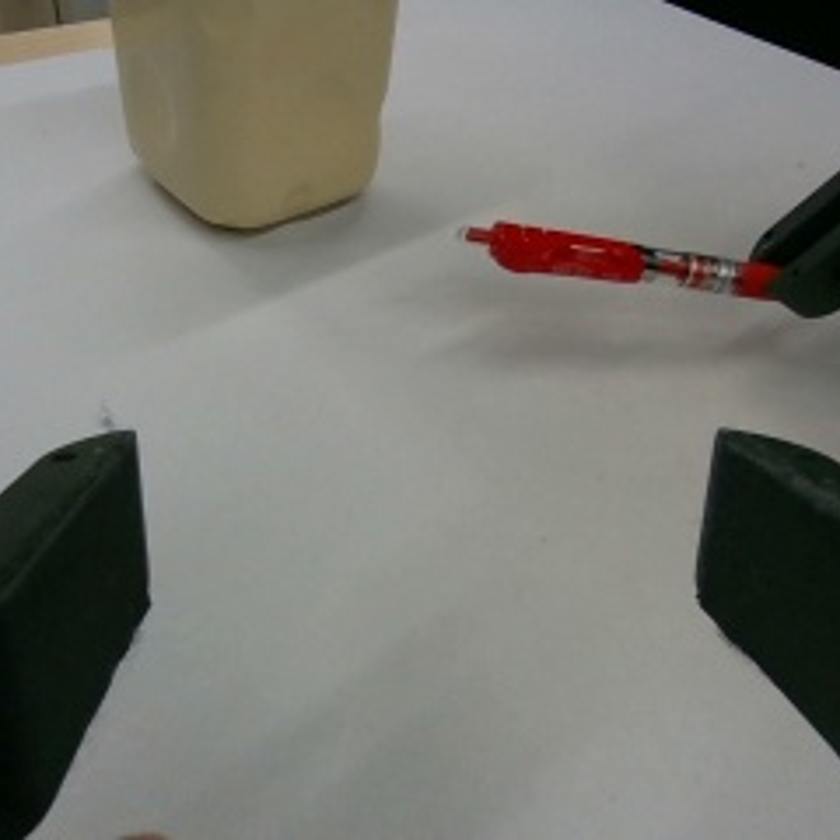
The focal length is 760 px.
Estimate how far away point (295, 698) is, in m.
0.17
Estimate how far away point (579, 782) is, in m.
0.16
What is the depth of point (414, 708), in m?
0.17
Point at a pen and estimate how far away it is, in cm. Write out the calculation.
Pixel: (603, 260)
Endpoints: (466, 240), (771, 284)
Size in pixels = sqrt((771 - 466)**2 + (284 - 240)**2) = 308 px
Real size ~ 10.4 cm
Distance = focal length * real size / size in pixels = 760 * 10.4 / 308 = 25.7 cm
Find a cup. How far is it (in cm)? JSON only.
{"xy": [257, 106], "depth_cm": 25.1}
